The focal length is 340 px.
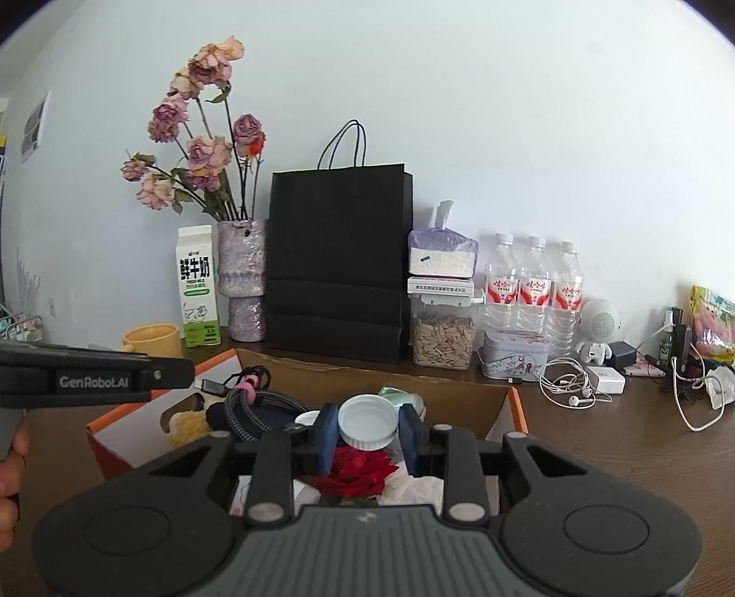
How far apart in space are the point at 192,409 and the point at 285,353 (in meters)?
0.294

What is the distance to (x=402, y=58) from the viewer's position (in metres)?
0.528

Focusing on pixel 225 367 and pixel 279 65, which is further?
pixel 279 65

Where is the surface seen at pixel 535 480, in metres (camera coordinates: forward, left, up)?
(0.063, -0.036, -0.032)

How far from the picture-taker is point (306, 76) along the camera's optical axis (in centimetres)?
58.5

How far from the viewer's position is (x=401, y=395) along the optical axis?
0.334 metres

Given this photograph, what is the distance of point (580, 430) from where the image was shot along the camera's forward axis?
14.02 inches

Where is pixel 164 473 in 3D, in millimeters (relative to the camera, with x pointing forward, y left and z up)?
(67, 49, -34)

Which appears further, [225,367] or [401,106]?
[401,106]

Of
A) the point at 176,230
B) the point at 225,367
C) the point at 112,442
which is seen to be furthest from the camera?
the point at 176,230

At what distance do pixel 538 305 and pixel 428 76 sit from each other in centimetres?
49.0

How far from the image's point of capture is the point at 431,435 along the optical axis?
10.1cm

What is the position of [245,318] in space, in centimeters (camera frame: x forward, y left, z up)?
(65.0, 24.3, 2.6)

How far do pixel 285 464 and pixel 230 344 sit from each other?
62.4 centimetres

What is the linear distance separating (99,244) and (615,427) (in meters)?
1.424

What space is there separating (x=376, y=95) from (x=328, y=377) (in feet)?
1.833

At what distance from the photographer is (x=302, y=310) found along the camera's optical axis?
0.604m

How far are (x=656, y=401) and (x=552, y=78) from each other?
0.628m

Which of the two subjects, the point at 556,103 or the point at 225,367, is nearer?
the point at 225,367

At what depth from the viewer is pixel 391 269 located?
0.535m

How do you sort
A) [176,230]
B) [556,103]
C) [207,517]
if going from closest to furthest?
[207,517], [556,103], [176,230]

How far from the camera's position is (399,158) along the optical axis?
0.592m

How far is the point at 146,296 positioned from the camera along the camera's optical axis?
2.819 ft
